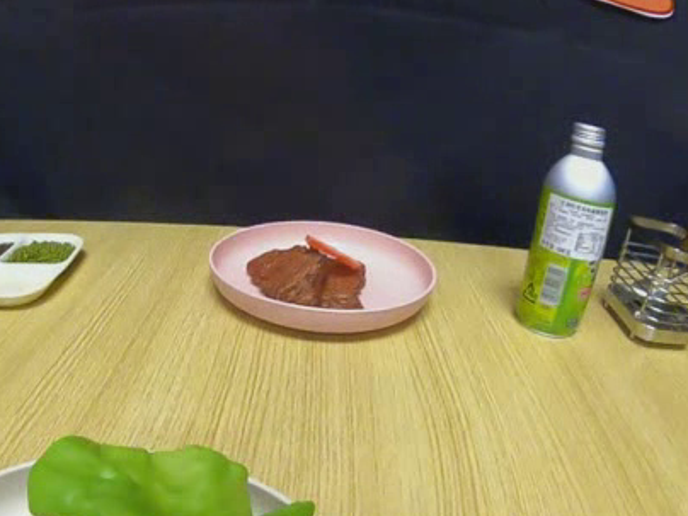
Which is closer to the camera if you compare the green bottle at [569, 232] and the pink plate at [394, 286]? Tell me briefly. -> Going with the green bottle.
Between the leafy greens at [157, 498] and the wooden table at [455, 445], how far is it (centimetres)? Tell me briefly. -> 22.1 cm or so.
In this picture, how far from the camera is the point at [286, 14] (centimetres)? Tell me briefly. -> 65.2 cm.
If you measured straight from the green bottle at [569, 232] to the pink plate at [394, 286] with a ruler, what would you get (centimetres)? Tell me briefly. -> About 17.5 cm.
Please determine how far apart the point at [218, 511] and the point at [334, 109] are. Answer in centimetres. Answer in a sentence. -> I get 63.6 cm.
How far into the scene is the point at [324, 314], counting from the camera (centimetres)? Tell me briefly. -> Somewhere near 41.1 cm.
Estimate depth: the wooden table at [455, 445]. Answer in centimetres. Tell me briefly. -> About 31.7 cm from the camera.
